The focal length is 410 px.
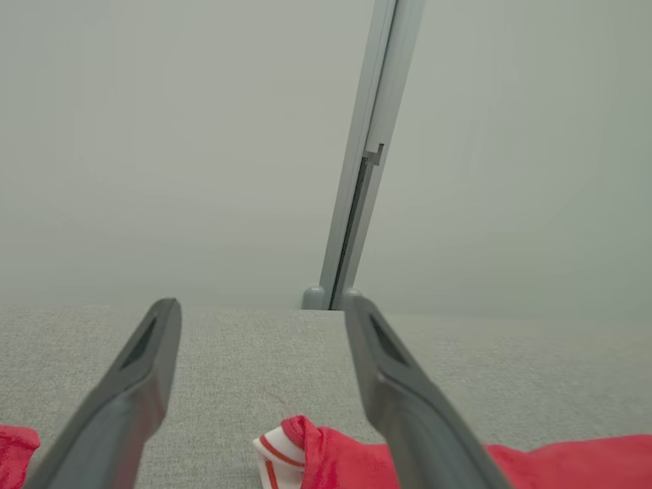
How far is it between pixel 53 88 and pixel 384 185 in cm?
52.3

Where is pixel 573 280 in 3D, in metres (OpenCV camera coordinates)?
(0.501, 0.075, 0.906)

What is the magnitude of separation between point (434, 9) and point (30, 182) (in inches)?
25.57

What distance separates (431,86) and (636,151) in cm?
42.0

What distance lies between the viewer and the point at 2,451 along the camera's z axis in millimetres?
153

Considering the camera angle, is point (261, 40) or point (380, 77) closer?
point (261, 40)

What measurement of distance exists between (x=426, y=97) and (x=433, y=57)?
5.6 cm

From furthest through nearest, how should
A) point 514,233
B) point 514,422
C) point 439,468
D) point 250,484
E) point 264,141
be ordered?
point 514,233, point 264,141, point 514,422, point 250,484, point 439,468

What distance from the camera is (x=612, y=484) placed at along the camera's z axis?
22.7 centimetres

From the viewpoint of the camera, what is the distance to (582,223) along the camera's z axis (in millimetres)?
854

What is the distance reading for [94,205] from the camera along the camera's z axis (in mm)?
623

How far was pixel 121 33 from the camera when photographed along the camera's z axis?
0.55 metres

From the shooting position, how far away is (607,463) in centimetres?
24.1

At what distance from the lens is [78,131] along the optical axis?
1.898 feet

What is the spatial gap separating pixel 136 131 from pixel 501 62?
56.8 centimetres

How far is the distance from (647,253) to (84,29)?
1093mm

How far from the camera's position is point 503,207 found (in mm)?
801

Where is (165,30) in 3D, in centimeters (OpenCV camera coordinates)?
(-21.9, -29.3, 56.5)

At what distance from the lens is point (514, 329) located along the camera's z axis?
1.582ft

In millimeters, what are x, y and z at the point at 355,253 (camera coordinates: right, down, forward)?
(52, 17, 774)

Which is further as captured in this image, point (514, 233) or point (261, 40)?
point (514, 233)

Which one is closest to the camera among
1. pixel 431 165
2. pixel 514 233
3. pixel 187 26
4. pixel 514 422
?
pixel 514 422

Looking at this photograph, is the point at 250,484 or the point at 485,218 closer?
the point at 250,484
